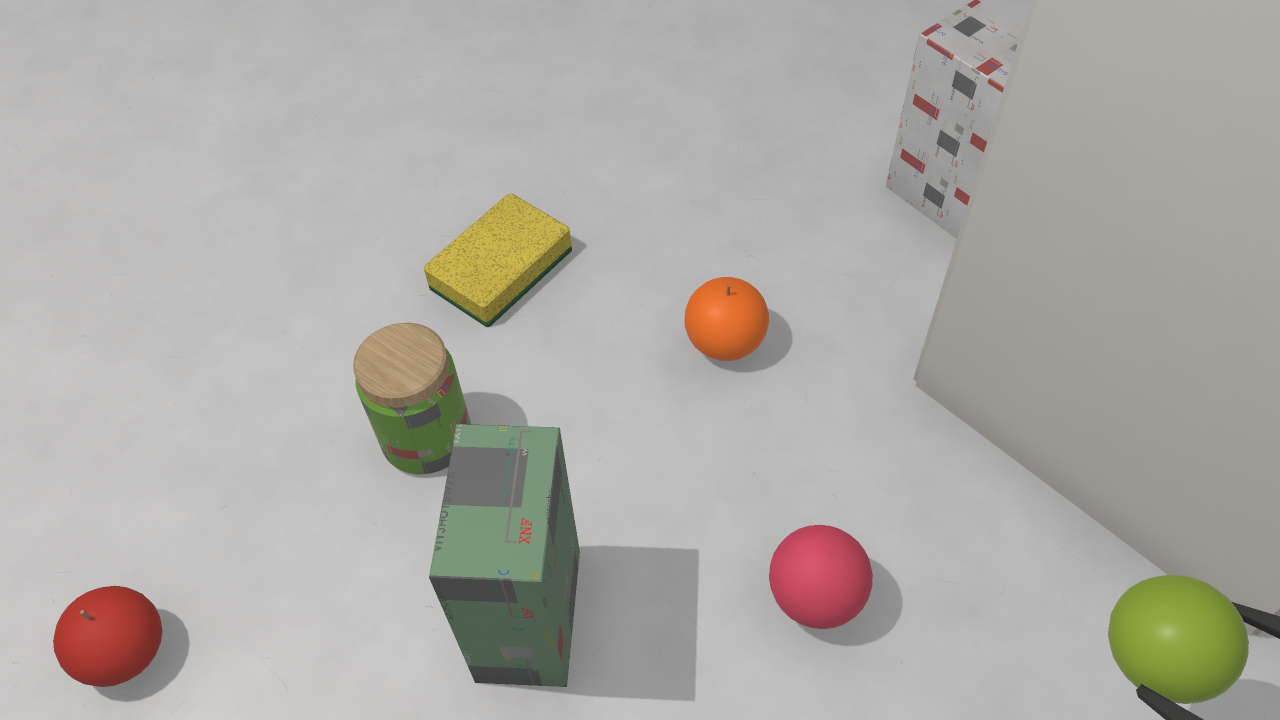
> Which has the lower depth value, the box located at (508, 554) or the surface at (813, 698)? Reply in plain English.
Going with the box located at (508, 554).
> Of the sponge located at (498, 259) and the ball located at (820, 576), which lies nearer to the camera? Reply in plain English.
The ball.
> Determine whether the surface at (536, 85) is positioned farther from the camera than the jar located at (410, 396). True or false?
true
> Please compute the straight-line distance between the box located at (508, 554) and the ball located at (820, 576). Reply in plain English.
Looks like 8.2 inches.
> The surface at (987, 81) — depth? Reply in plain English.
31.5 inches from the camera.
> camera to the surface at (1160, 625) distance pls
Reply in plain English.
I'd say 21.8 inches.
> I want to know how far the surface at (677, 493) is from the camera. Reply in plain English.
31.1 inches.
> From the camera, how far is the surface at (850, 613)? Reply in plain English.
About 27.2 inches from the camera.
